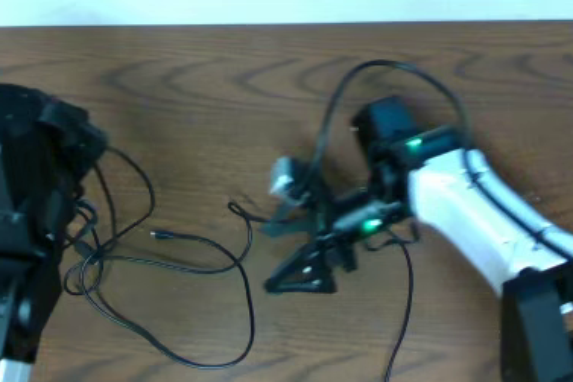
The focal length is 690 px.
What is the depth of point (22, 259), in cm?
43.4
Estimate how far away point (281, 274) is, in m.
0.76
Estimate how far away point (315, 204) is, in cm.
83.0
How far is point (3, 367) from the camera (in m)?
0.41
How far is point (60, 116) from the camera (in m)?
0.53
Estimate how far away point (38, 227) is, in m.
0.47
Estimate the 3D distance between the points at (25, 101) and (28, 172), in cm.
4.5
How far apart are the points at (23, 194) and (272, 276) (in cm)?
37.0
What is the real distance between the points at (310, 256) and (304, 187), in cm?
12.7
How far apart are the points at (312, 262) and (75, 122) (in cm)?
30.0
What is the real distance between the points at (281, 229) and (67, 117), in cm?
37.2
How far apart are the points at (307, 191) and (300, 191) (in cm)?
1.5
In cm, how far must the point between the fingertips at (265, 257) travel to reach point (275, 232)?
4.9
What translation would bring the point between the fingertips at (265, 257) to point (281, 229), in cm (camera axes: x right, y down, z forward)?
2.1, -3.6, 3.2
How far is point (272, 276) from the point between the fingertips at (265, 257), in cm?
5.6
